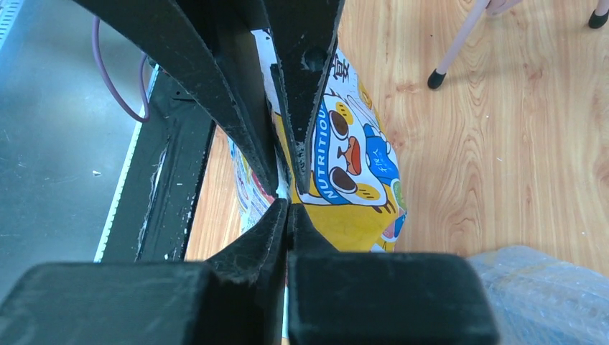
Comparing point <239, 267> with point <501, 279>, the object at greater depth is point <501, 279>.
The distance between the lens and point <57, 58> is 56.7 cm.
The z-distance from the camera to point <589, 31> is 45.0 cm.
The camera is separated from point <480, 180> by 40.6 cm.
